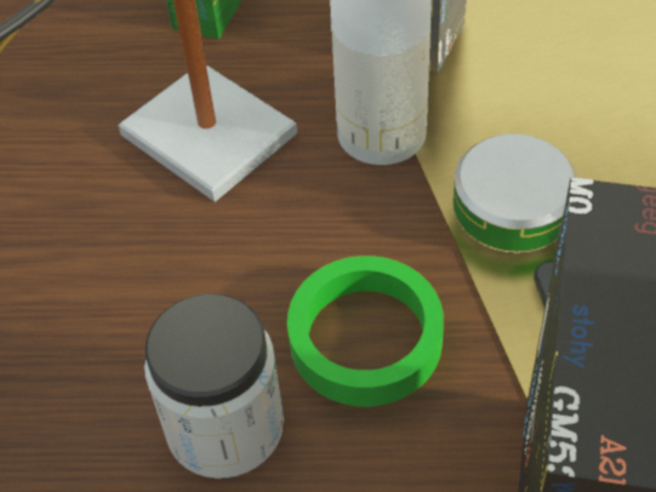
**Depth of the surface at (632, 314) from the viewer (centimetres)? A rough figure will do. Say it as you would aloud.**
Forty-nine centimetres.

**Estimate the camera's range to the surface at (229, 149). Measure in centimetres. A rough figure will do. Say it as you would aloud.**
Eighty-three centimetres.

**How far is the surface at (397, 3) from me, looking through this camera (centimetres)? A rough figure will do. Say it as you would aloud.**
Seventy-two centimetres.

